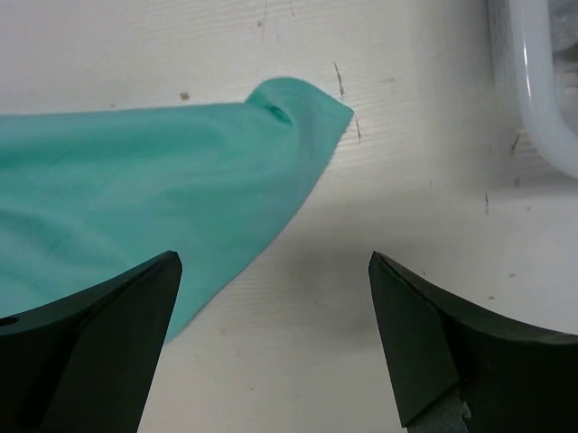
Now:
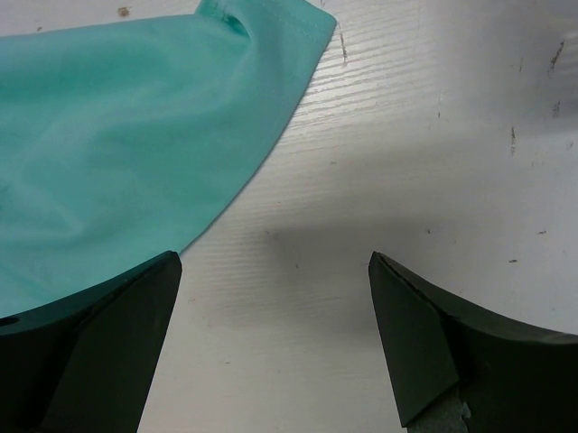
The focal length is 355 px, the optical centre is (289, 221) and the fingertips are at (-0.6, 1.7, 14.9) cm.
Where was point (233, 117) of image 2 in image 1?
[272, 181]
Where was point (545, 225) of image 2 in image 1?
[514, 269]
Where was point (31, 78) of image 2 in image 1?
[103, 144]
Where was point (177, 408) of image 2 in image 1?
[202, 432]
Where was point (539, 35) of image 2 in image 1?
[502, 130]
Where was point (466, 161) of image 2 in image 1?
[452, 218]
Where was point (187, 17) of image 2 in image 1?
[239, 105]
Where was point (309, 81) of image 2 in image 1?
[331, 155]
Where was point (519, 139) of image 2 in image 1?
[491, 203]
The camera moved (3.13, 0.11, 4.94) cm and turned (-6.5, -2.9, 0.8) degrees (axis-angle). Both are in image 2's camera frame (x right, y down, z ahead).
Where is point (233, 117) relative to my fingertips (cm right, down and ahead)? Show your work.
Match in image 1: (272, 181)
Lens distortion: small
With the camera's turn undone = (272, 181) rotated by (6.5, 2.9, -0.8) degrees = (289, 140)
Disparity in x = 289 − 233 = 56 px
Pixels from centre = 289 − 289 = 0 px
Depth = (focal length × move right − pixels from centre × move ahead) ÷ disparity = (355 × 3.13 − 0 × 4.94) ÷ 56 = (1111.15 − 0) ÷ 56 = 1111.15 ÷ 56 = 19.8 cm
Right of the camera = (x − centre x) × depth ÷ focal length = (233 − 289) × 19.8 ÷ 355 = -3.1 cm
Down from the camera = (y − centre y) × depth ÷ focal length = (117 − 221) × 19.8 ÷ 355 = -5.8 cm
From the fingertips = (right, down, depth) − fingertips = (-3.1, -5.8, 19.8) − (-0.6, 1.7, 14.9) = (-2.5, -7.5, 4.9) cm
Is that point where the fingertips would close? no
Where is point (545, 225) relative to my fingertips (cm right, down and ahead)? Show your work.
Match in image 1: (514, 269)
Lens distortion: small
With the camera's turn undone = (514, 269) rotated by (6.5, 2.9, -0.8) degrees = (538, 226)
Disparity in x = 538 − 545 = -7 px, too small to triangulate
Depth ≈ 19.8 cm
Right of the camera ≈ 14.5 cm
Down from the camera ≈ 0.2 cm
From the fingertips = (right, down, depth) − fingertips = (14.5, 0.2, 19.8) − (-0.6, 1.7, 14.9) = (15.1, -1.5, 4.9) cm
Is that point where the fingertips would close? no
